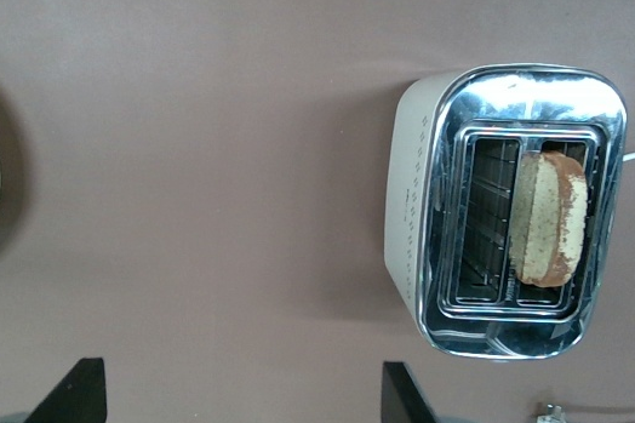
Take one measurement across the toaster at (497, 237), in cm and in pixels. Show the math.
Actual size ~ 24.5 cm
Edge pixels: (485, 356), (516, 65)
Size in pixels = sqrt((516 - 485)**2 + (356 - 65)**2) = 293 px
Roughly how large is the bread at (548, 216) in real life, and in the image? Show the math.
Actual size ~ 10.6 cm
Edge pixels: (541, 286), (555, 151)
Size in pixels = sqrt((555 - 541)**2 + (286 - 151)**2) = 136 px
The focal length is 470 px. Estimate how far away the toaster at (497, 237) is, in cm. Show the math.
Distance = focal length * actual size / size in pixels = 470 * 24.5 / 293 = 39.3 cm
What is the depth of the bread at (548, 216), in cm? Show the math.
Distance = focal length * actual size / size in pixels = 470 * 10.6 / 136 = 36.6 cm
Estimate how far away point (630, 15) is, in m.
0.512
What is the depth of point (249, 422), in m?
0.631
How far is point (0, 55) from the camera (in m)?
0.542
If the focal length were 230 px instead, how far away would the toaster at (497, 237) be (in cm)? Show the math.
Distance = focal length * actual size / size in pixels = 230 * 24.5 / 293 = 19.2 cm
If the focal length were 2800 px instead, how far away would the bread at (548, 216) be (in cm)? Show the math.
Distance = focal length * actual size / size in pixels = 2800 * 10.6 / 136 = 218.2 cm
